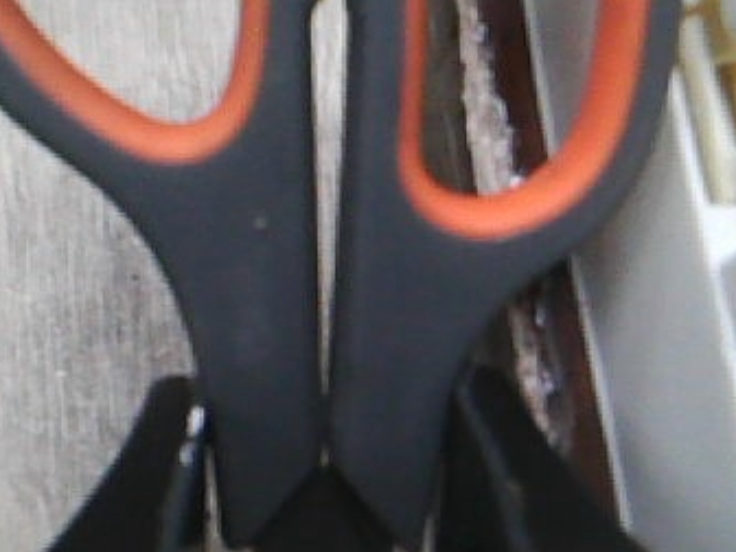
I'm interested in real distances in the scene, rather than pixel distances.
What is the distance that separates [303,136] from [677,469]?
0.170 feet

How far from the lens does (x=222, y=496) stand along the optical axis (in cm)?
12.3

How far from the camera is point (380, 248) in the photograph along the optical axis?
11.6cm

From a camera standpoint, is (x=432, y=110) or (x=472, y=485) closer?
(x=472, y=485)

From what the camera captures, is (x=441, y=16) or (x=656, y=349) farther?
(x=441, y=16)

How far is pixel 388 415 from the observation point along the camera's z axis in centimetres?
12.2

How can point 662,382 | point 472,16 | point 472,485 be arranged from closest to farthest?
point 472,485 → point 662,382 → point 472,16

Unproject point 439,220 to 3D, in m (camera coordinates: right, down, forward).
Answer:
(0.008, -0.006, 0.116)

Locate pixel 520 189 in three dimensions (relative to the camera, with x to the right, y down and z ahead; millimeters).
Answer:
(17, -10, 120)

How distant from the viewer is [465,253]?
0.12 meters

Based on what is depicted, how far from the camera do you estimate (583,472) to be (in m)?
0.13

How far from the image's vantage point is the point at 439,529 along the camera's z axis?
4.22 inches

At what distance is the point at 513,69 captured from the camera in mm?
137

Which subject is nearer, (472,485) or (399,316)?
(472,485)

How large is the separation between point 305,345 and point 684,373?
3.9 cm

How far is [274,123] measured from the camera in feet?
0.36

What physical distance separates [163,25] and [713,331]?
14.8cm

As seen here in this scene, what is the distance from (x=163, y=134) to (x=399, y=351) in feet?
0.12

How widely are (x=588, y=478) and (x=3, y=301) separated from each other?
4.62 inches

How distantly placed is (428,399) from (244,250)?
0.03m

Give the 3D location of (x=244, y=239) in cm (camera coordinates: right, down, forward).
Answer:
(-1.3, -0.4, 11.4)

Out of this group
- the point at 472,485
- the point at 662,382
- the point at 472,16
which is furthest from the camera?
the point at 472,16

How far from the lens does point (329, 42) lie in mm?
221
